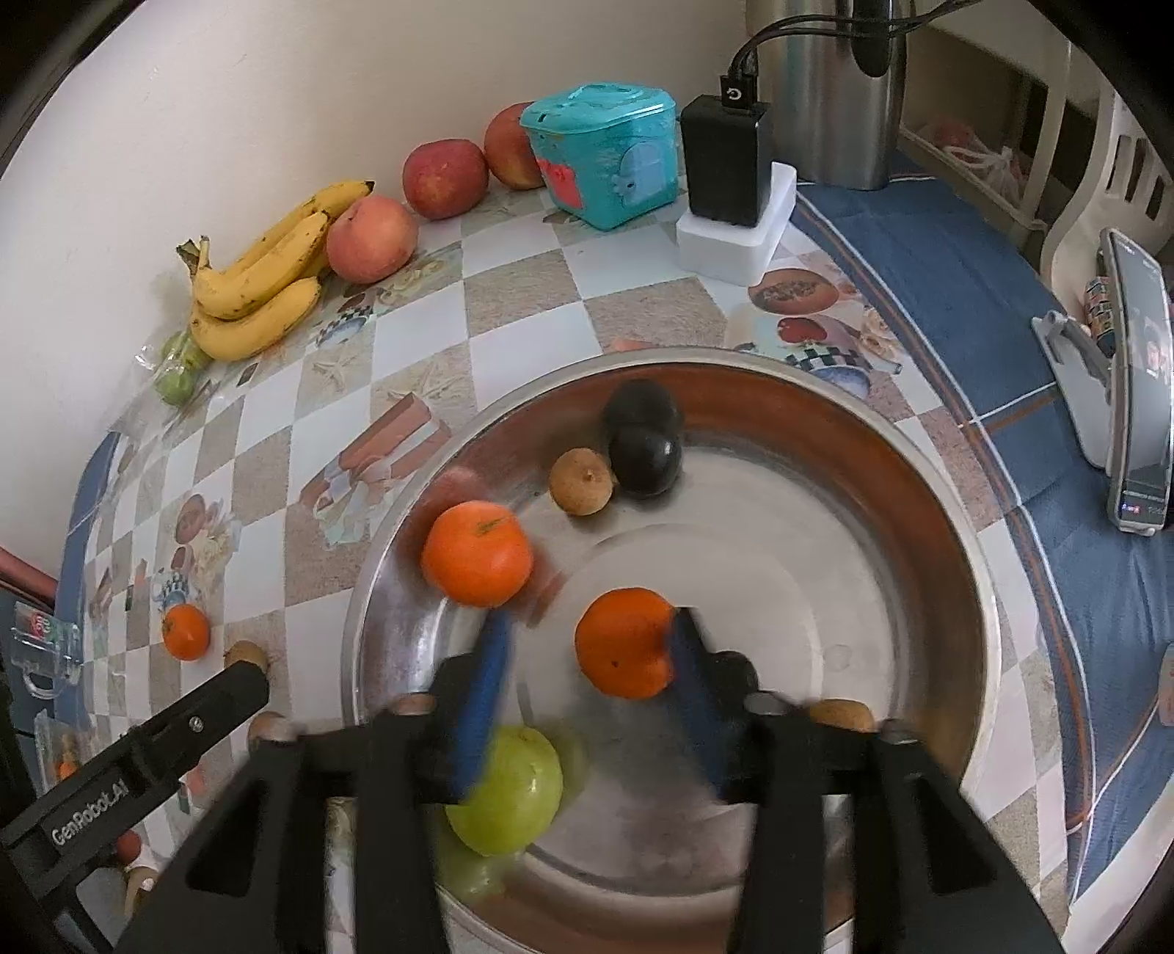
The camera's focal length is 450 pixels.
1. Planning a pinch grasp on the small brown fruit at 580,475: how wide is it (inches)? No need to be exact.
1in
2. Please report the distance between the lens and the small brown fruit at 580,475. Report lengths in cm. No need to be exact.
17cm
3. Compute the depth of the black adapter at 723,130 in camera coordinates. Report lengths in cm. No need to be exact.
14cm
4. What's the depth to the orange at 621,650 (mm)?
130mm
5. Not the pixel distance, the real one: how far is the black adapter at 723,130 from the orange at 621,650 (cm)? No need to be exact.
22cm
